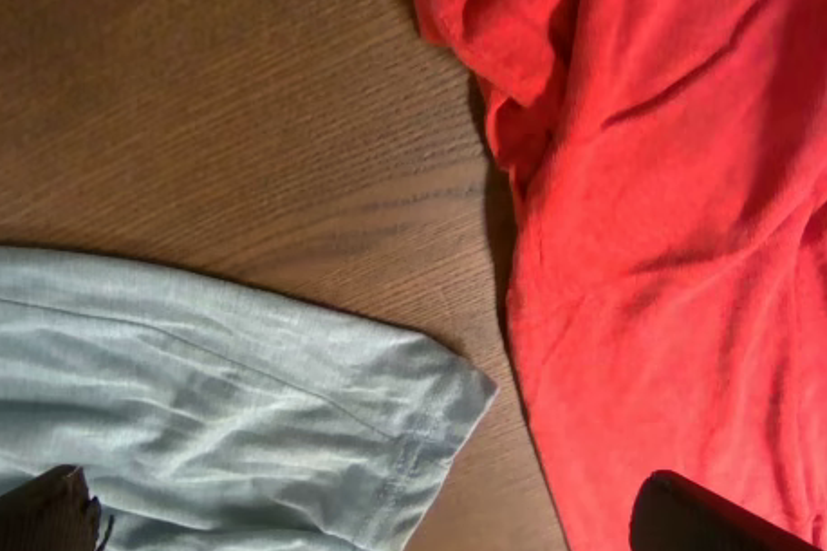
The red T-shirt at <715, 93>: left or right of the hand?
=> Right
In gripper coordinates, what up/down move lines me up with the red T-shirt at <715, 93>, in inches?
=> 1.9 in up
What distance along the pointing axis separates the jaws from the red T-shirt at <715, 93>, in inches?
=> 5.8 in
